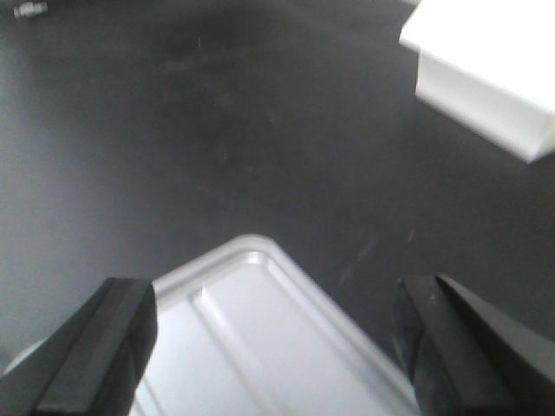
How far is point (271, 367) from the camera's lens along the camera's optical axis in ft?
0.712

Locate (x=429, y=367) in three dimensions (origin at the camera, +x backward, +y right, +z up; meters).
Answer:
(-0.085, 0.029, -0.034)

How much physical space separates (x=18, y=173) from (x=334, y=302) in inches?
10.41

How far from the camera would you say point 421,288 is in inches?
3.94

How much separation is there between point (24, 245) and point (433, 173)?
29.5cm

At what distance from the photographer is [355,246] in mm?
281

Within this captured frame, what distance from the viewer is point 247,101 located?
42.5cm

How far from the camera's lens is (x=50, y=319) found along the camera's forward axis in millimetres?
240

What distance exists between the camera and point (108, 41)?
54.0 centimetres

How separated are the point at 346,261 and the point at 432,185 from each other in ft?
0.349

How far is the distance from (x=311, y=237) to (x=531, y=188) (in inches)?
6.85

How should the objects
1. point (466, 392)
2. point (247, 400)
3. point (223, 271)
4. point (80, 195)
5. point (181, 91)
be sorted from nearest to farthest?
point (466, 392) → point (247, 400) → point (223, 271) → point (80, 195) → point (181, 91)

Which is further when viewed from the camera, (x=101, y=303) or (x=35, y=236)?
(x=35, y=236)

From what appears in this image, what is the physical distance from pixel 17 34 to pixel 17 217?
0.371 m

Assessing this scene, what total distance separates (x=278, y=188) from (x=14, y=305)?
18.2 cm

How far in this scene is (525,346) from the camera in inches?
2.93

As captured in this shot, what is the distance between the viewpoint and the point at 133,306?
10.0 cm

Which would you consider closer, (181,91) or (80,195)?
(80,195)

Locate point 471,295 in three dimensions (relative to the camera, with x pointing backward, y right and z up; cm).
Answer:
(-9.2, 4.1, -2.1)

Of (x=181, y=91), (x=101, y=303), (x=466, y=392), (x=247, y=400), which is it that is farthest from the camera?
(x=181, y=91)

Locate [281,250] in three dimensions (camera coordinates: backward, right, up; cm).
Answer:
(-27.6, 0.2, -3.6)

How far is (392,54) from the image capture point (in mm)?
514
